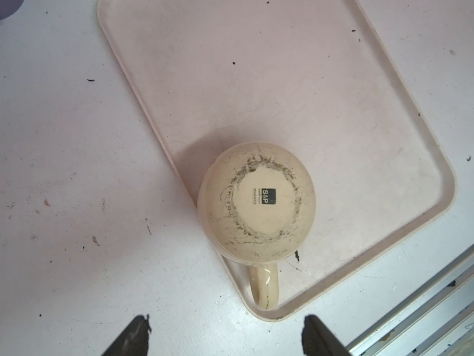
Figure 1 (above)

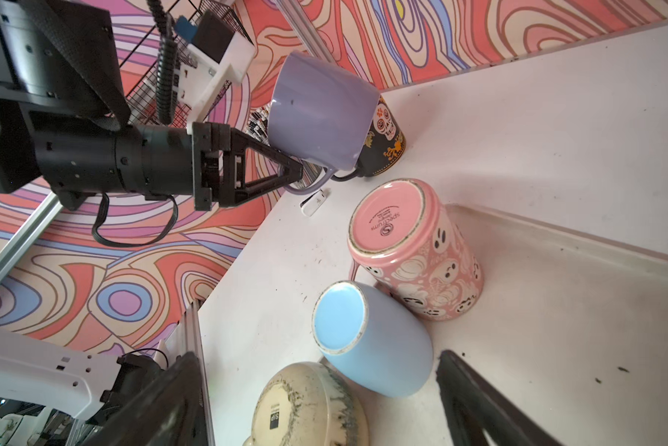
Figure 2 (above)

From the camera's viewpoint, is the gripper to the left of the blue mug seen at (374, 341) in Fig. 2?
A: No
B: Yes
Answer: B: Yes
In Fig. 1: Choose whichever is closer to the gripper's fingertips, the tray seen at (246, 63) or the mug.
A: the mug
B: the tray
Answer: A: the mug
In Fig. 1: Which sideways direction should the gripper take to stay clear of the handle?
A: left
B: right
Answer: A: left
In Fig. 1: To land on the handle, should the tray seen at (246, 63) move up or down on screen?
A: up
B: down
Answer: B: down
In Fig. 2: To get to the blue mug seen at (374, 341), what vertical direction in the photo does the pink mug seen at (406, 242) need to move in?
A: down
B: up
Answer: A: down
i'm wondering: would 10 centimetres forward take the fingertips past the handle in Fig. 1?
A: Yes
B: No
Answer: A: Yes
